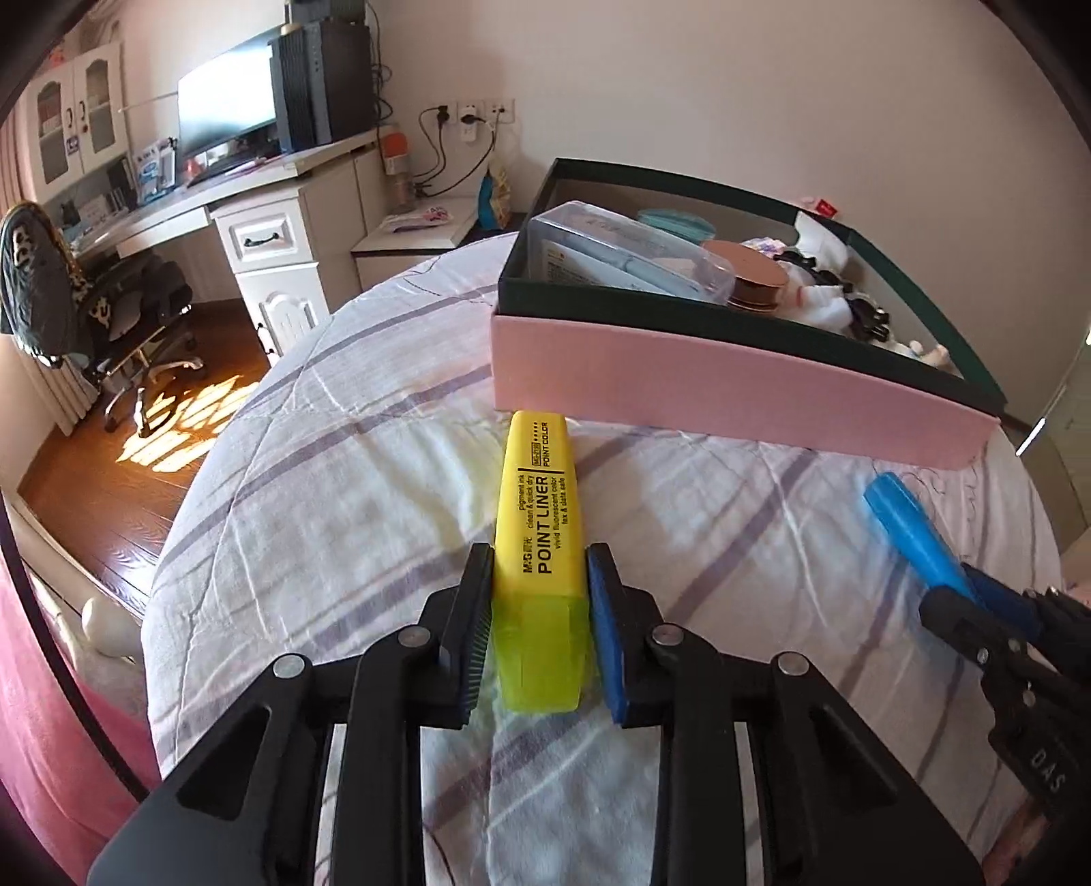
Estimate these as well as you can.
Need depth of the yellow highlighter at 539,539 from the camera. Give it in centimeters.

11.0 centimeters

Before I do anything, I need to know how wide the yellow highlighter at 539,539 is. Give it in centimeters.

2.4 centimeters

